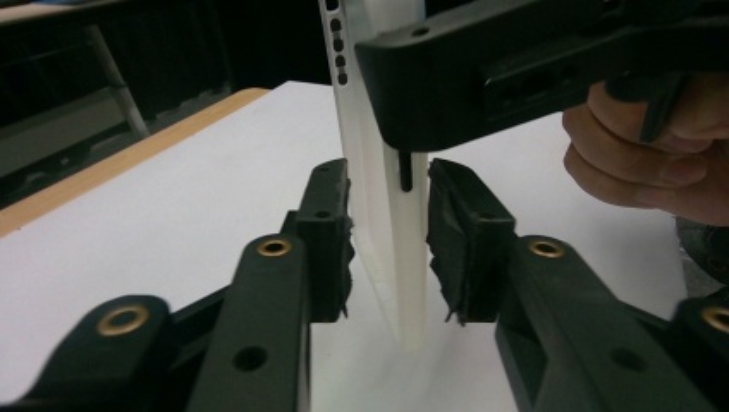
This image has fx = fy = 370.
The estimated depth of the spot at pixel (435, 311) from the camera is 23.4 centimetres.
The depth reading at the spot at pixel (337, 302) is 8.5 centimetres.
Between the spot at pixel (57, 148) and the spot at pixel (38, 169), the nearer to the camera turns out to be the spot at pixel (57, 148).
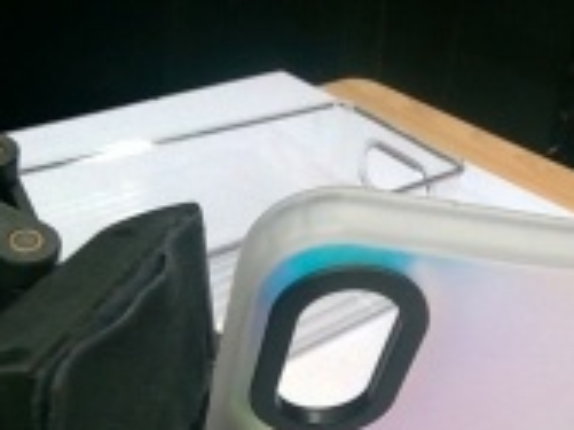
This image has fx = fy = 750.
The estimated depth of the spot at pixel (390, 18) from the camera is 150.7 centimetres.
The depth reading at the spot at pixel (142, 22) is 111.1 centimetres.
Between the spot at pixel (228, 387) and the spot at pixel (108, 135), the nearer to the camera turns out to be the spot at pixel (228, 387).
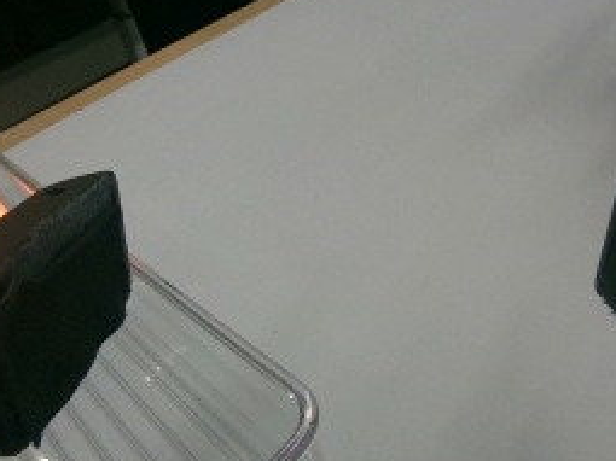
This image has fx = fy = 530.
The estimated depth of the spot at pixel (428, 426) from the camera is 17.6 centimetres.
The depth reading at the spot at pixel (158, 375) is 21.5 centimetres.
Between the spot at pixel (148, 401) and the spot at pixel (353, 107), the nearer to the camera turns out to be the spot at pixel (148, 401).
